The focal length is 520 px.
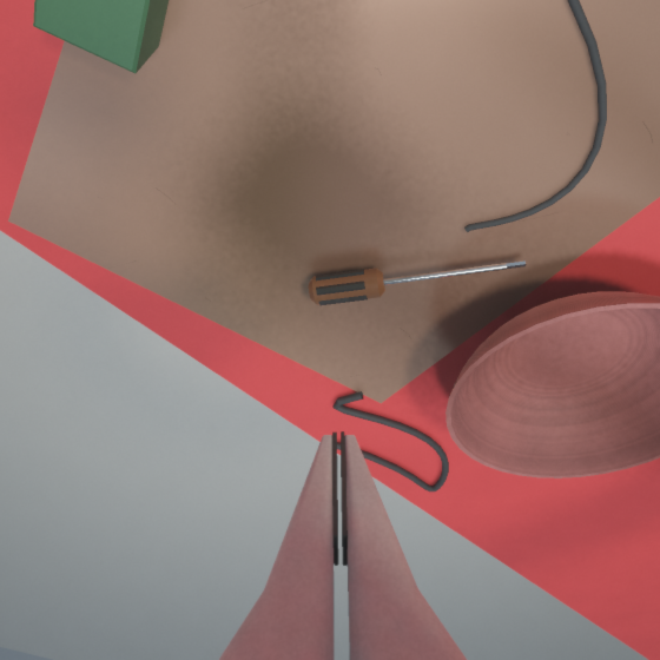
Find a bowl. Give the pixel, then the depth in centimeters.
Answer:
(565, 389), 35.4 centimeters

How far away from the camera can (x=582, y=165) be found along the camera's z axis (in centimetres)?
24.4

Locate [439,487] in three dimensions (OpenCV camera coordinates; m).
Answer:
(0.096, 0.138, 0.453)

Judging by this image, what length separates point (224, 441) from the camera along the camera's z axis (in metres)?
1.65

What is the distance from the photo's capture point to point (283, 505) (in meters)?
1.94

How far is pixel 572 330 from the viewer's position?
315 millimetres

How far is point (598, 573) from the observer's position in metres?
0.59

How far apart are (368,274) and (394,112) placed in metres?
0.09

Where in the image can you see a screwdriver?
[375, 282]

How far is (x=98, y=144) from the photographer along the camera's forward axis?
24.6cm

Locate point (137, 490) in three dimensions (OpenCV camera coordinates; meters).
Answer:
(-0.711, 0.594, 1.906)

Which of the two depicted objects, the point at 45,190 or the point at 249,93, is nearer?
the point at 249,93

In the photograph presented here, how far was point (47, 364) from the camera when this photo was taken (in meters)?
1.41

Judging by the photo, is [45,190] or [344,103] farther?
[45,190]

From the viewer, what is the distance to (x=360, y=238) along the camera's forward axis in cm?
27.8

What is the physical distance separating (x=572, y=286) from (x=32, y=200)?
30.0 cm

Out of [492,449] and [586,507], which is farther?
[586,507]

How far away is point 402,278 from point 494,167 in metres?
0.07

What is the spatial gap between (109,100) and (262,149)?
70 millimetres
